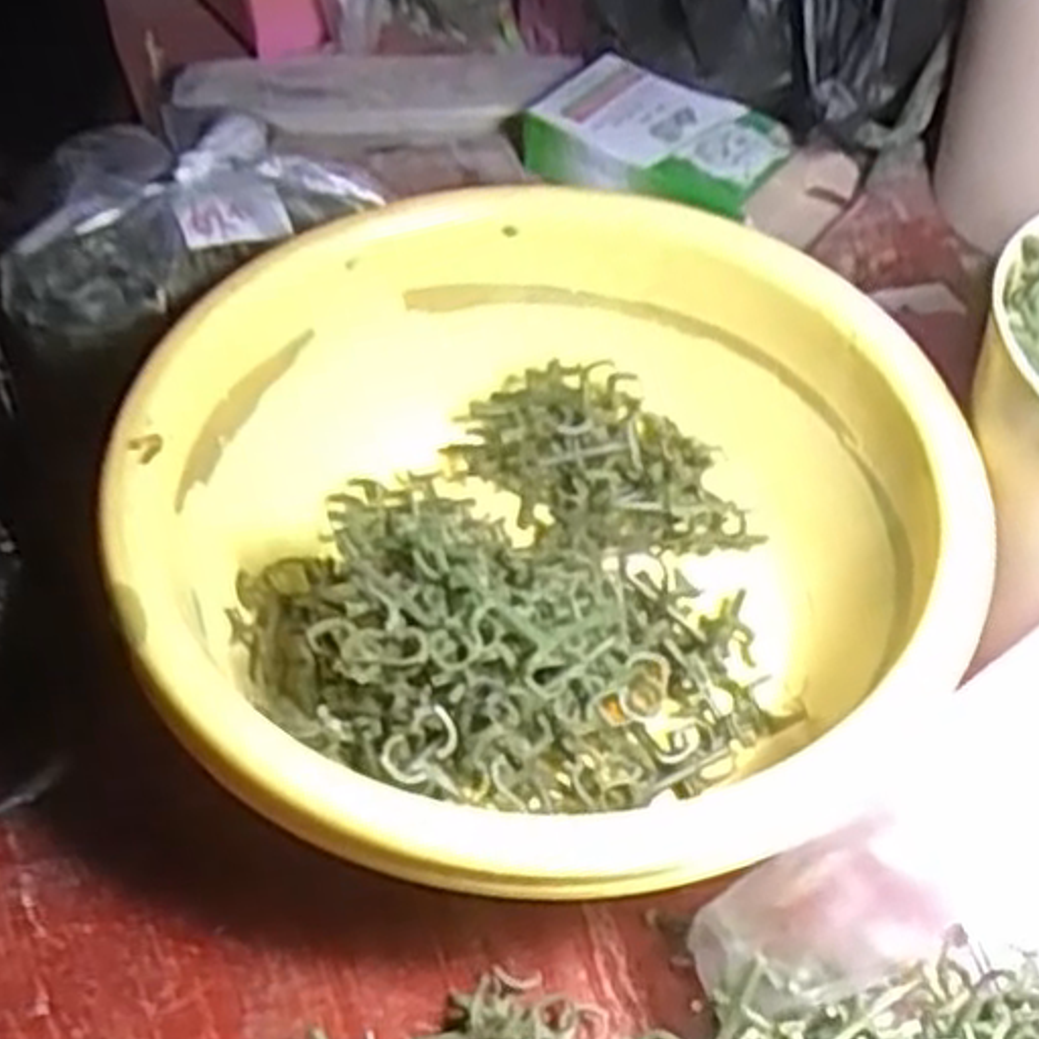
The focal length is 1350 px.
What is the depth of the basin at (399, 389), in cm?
38.8
